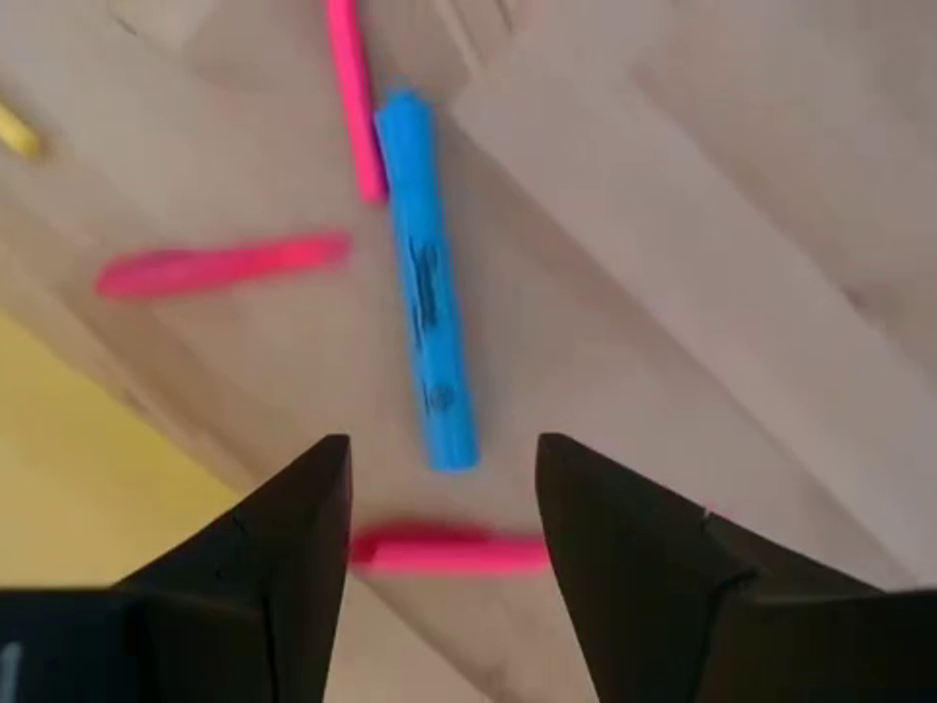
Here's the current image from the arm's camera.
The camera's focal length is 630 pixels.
Which lateral direction should the end effector move to get clear of the pink marker seen at (x=172, y=272)?
a. left
b. right
-> b
To get to the blue marker seen at (x=407, y=118), must the pink marker seen at (x=172, y=272) move right or left in the picture?
a. right
b. left
-> a
Considering only the vertical axis of the image, is the pink marker seen at (x=172, y=272) down or up from the blue marker seen at (x=407, y=118)?
a. down
b. up
-> a
